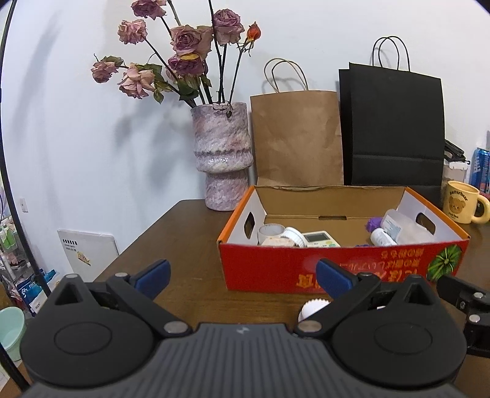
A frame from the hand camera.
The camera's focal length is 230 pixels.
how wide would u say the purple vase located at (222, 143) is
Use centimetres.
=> Best guess: 12.1 centimetres.
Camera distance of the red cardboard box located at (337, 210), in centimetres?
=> It's about 43.4 centimetres away.
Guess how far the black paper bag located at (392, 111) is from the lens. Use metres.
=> That's 0.380 metres.
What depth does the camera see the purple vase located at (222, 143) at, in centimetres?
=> Estimated at 45.4 centimetres.
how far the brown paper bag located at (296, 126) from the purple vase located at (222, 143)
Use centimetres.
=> They're about 17.0 centimetres apart.
